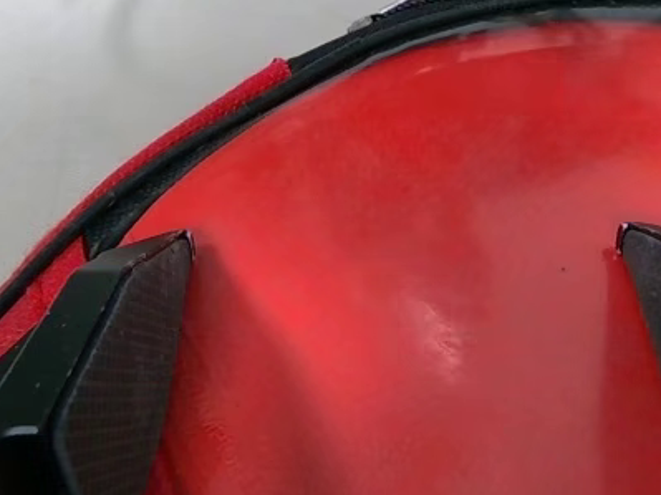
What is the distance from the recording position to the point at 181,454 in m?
0.091

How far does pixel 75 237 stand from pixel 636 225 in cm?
8.9

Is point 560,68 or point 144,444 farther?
point 560,68

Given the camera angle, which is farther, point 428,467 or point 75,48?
point 75,48

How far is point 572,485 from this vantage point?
0.295 feet

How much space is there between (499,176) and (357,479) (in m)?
0.053

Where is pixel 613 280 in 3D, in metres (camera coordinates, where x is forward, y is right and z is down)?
(0.103, 0.044, 0.005)

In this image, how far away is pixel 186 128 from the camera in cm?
11.5

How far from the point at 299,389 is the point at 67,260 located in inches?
1.74

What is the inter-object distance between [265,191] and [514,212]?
4.1 centimetres

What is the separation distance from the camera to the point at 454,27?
0.123 metres

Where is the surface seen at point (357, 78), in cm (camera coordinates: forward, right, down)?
(11.7, 0.5, -3.1)

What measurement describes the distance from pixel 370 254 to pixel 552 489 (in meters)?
0.042

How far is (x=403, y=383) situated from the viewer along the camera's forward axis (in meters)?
0.096

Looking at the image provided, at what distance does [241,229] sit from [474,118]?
4.5 centimetres

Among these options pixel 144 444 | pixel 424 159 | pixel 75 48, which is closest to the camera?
pixel 144 444

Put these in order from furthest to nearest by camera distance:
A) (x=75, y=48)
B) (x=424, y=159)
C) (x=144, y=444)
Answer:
(x=75, y=48)
(x=424, y=159)
(x=144, y=444)

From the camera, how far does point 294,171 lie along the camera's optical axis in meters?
0.109

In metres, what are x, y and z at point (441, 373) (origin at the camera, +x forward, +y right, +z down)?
(0.097, 0.016, 0.018)

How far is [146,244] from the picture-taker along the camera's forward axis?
0.094m

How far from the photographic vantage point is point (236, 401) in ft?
0.309

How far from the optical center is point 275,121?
11.4 centimetres

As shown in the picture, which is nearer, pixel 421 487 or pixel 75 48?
pixel 421 487
